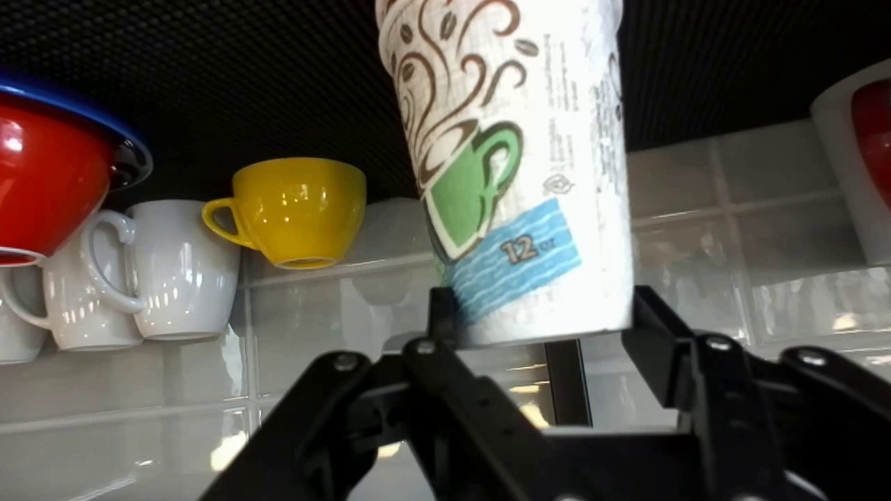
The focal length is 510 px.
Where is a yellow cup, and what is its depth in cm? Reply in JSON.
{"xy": [303, 209], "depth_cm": 33.5}
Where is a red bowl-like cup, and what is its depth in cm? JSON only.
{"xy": [52, 161], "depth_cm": 21.3}
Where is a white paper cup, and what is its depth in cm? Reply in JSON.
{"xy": [514, 173], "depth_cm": 14.1}
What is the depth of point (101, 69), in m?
0.21
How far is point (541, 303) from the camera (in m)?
0.14
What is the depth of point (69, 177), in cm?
22.1
